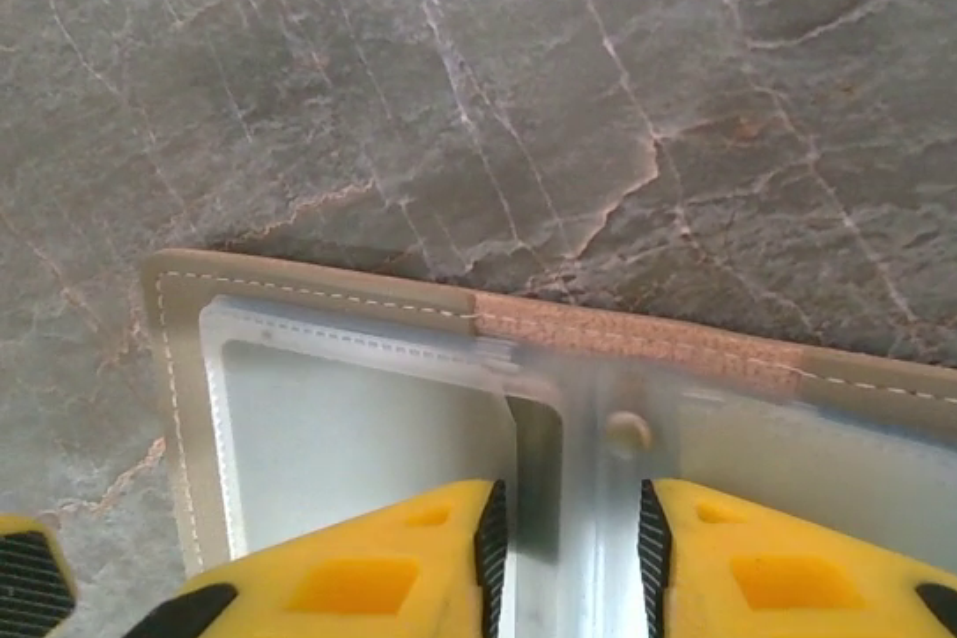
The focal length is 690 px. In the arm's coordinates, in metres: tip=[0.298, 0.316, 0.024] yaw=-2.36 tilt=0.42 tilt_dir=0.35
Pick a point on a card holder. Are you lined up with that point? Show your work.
Card holder: at (642, 342)
Spot straight below the gripper: (578, 501)
Gap right in the image ≈ 0.008 m
Gap up in the image ≈ 0.023 m
Image right, in the arm's axes = (cos(yaw), sin(yaw)) = (cos(-2.36), sin(-2.36)) = (-0.710, -0.704)
Image up, in the arm's axes = (-sin(yaw), cos(yaw)) = (0.704, -0.710)
Move = gap right × image right + gap up × image up = 0.008 × (-0.710, -0.704) + 0.023 × (0.704, -0.710) = (0.011, -0.022) m
New position = tip + move = (0.298, 0.316) + (0.011, -0.022) = (0.309, 0.294) m
Length of the move = √(0.011² + (-0.022)²) = 0.025 m
Lined up (within 0.02 m)? 0.025 ≥ 0.02, so no
